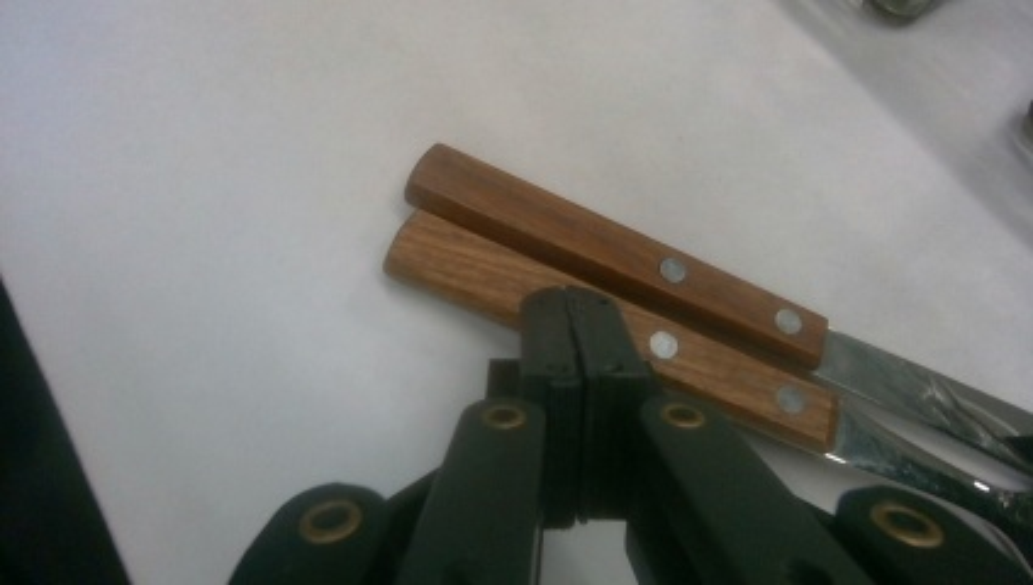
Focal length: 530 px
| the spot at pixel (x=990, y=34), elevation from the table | 0.00m |
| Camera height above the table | 0.11m |
